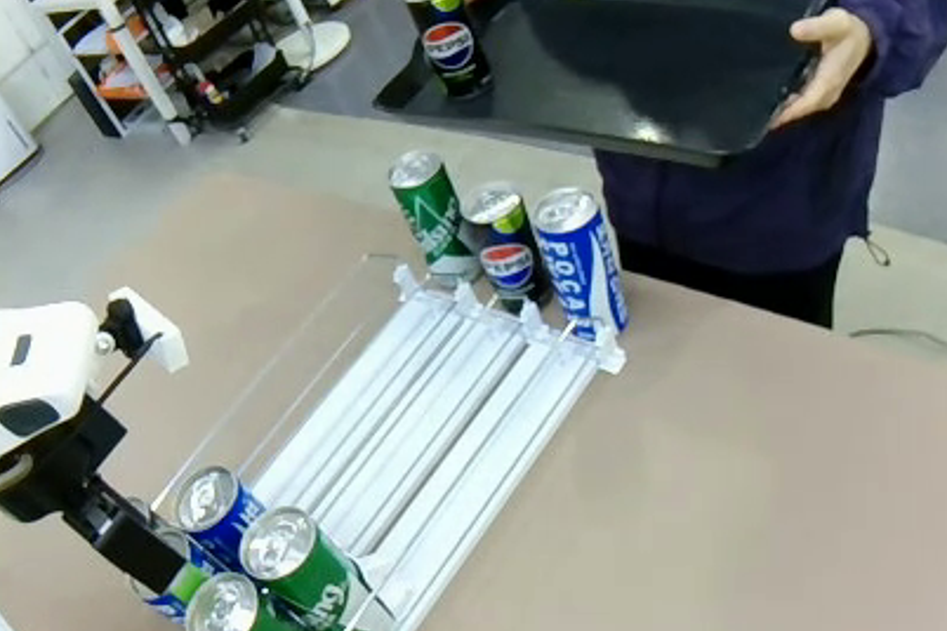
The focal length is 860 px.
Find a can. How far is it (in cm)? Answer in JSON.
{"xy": [566, 220], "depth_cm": 62.1}
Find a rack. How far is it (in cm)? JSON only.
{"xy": [425, 403], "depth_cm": 77.8}
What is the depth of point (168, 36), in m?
2.55
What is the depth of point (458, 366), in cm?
78.6
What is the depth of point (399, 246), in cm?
96.1
